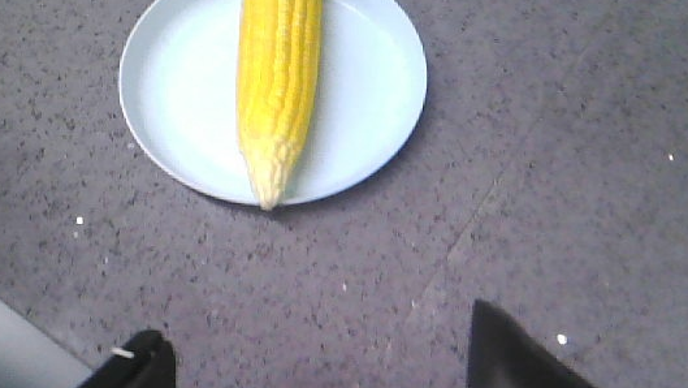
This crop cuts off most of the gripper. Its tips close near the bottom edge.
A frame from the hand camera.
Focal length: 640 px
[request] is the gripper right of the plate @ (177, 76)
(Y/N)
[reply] Y
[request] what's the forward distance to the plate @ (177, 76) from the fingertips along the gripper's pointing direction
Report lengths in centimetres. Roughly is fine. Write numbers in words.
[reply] thirty centimetres
